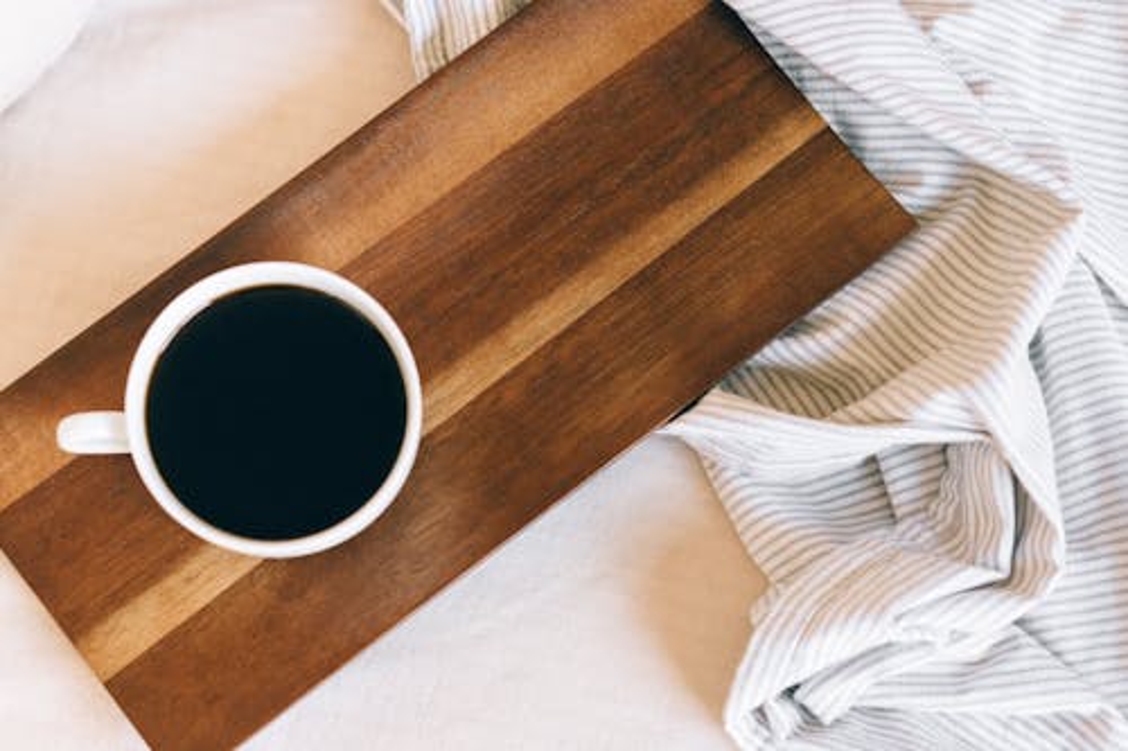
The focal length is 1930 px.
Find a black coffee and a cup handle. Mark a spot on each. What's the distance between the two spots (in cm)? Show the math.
Black coffee: pixel (276, 413), depth ≈ 61.8 cm
Cup handle: pixel (93, 434), depth ≈ 60.0 cm
Offset in the image plane ≈ 5.5 cm
Depth offset = 61.8 − 60.0 = 1.8 cm
Straight-line distance = √(offset in the image plane² + depth offset²) = √(5.5² + 1.8²) = 5.8 cm
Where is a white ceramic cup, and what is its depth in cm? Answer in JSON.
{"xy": [156, 343], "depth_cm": 60.5}
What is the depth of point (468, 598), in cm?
71.7
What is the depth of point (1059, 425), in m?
0.724
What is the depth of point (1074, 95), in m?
0.752
